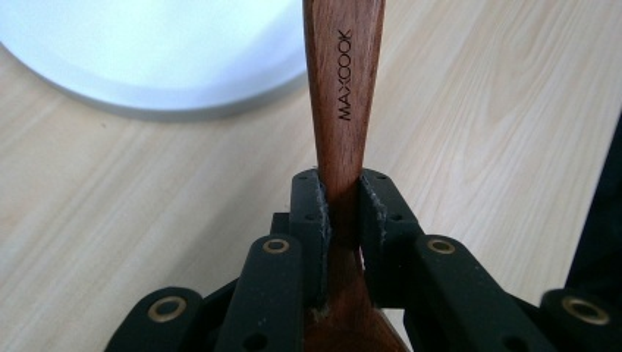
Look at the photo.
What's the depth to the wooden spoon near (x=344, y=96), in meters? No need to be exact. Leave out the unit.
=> 0.09
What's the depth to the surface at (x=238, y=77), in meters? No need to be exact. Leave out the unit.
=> 0.16
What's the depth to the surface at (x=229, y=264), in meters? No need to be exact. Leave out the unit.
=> 0.15
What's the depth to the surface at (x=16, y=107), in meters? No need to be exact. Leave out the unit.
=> 0.15
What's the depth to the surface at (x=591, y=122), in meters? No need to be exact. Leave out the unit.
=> 0.19
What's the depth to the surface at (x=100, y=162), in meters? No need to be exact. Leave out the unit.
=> 0.15
